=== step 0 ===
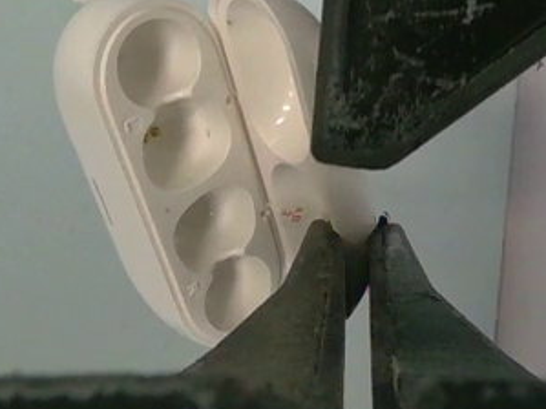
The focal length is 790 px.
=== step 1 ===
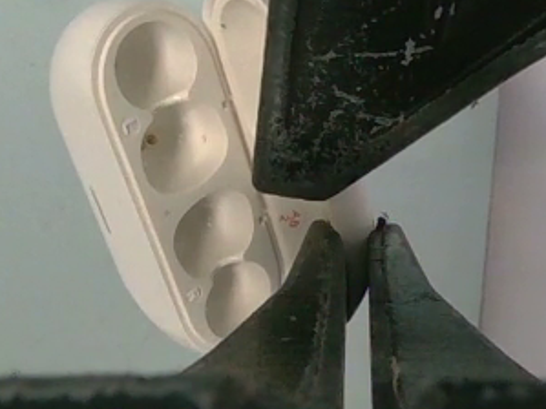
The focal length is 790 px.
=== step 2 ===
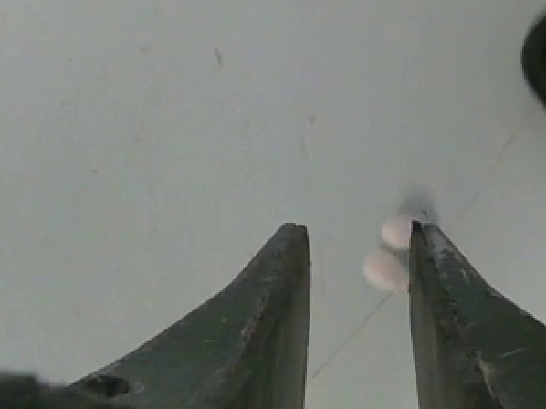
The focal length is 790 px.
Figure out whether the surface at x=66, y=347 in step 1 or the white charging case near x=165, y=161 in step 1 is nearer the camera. the white charging case near x=165, y=161 in step 1
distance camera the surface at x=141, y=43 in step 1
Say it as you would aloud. thirteen centimetres
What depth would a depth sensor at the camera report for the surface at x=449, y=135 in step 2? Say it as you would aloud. twenty-nine centimetres
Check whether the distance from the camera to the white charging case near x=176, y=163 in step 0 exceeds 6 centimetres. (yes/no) yes
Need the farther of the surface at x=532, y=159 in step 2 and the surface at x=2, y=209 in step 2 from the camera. the surface at x=2, y=209 in step 2
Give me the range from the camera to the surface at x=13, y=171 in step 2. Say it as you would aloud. forty centimetres
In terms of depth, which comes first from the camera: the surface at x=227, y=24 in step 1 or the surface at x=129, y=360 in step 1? the surface at x=227, y=24 in step 1
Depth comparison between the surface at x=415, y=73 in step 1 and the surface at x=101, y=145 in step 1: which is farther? the surface at x=101, y=145 in step 1
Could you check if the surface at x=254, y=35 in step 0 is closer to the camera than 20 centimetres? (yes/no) yes
